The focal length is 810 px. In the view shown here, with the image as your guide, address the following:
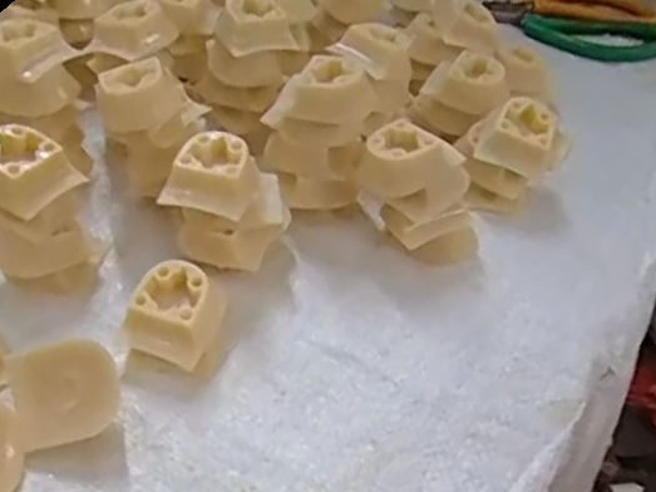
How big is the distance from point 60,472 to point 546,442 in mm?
195

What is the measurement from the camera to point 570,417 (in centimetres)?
34.6

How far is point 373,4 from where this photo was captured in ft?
1.673

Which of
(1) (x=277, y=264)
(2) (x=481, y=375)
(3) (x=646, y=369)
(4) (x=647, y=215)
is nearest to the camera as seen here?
(2) (x=481, y=375)

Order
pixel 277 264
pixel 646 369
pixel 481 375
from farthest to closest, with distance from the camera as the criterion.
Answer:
pixel 646 369
pixel 277 264
pixel 481 375

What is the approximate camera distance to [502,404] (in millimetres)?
345

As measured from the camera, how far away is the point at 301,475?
12.39 inches

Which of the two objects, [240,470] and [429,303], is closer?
[240,470]

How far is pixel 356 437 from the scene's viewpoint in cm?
32.9

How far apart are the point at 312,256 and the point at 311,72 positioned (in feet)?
0.300

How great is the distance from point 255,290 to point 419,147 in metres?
0.103

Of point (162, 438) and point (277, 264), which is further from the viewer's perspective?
point (277, 264)

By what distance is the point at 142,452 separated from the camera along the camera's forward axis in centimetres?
31.8

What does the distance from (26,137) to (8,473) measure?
0.491 ft

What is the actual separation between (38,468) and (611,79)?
429mm

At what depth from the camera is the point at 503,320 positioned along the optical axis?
380mm

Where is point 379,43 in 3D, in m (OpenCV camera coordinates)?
(0.028, -0.109, 0.436)

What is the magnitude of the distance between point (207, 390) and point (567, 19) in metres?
0.410

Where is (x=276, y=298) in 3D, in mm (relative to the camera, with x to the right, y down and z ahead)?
(-25, 25, 383)

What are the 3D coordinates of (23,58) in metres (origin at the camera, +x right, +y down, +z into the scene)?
(-0.153, -0.094, 0.401)

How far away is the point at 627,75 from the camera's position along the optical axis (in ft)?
1.802

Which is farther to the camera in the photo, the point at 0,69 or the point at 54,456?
the point at 0,69

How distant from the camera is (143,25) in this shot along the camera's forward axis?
1.374ft
